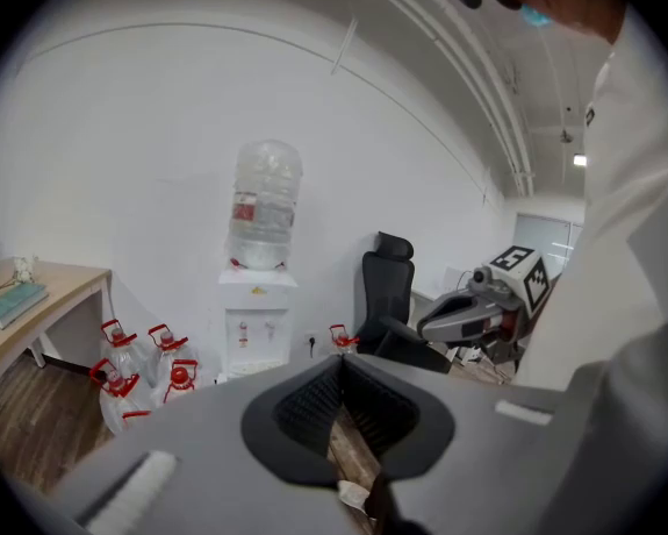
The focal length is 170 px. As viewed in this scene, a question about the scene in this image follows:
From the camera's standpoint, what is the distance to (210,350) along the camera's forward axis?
2.565ft

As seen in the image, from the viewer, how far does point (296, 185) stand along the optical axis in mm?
669

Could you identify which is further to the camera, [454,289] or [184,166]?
[454,289]

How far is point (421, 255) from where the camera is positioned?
4.804 feet

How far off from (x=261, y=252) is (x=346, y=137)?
2.832ft

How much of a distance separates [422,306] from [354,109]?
1634 mm

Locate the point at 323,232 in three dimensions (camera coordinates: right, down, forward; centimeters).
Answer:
(-6.0, -20.5, 99.4)

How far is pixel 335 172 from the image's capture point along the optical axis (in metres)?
0.945

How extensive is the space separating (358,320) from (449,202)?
1469 millimetres

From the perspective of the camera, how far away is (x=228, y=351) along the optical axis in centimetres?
60.1

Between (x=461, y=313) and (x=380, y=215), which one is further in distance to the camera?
(x=380, y=215)

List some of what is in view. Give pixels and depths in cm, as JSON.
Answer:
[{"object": "big bottle", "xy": [266, 202], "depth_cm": 58.1}]

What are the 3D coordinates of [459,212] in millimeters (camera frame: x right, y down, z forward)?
(1404, -625, 1670)

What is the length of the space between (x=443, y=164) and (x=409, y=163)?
540 millimetres

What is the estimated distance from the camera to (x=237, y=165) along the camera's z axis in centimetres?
55.8

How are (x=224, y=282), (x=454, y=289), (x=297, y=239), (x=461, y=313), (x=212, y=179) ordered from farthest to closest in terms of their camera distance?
1. (x=454, y=289)
2. (x=297, y=239)
3. (x=212, y=179)
4. (x=224, y=282)
5. (x=461, y=313)

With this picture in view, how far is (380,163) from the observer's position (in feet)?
3.515

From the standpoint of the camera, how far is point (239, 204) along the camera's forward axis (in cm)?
56.7
